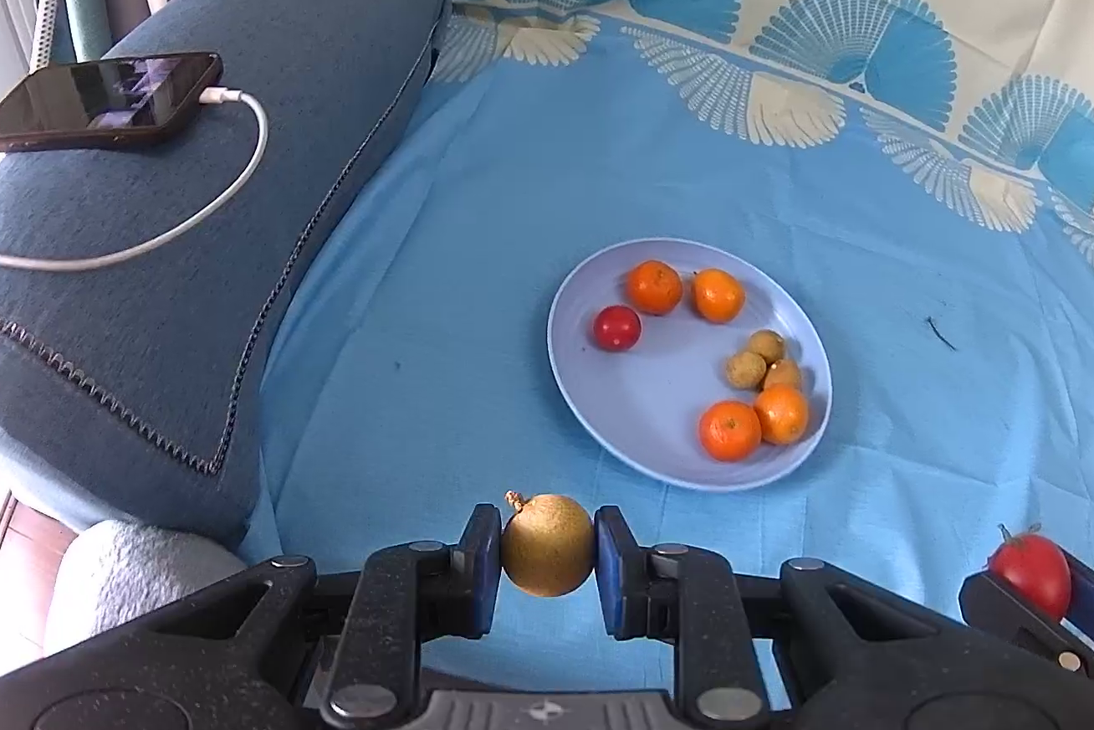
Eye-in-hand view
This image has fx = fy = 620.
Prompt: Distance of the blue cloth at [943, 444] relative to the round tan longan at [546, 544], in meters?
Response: roughly 0.398 metres

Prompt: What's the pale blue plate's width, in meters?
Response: roughly 0.191 metres

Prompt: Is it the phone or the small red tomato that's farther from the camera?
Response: the small red tomato

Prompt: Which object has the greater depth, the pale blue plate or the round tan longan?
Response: the pale blue plate

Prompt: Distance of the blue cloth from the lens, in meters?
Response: roughly 0.395 metres

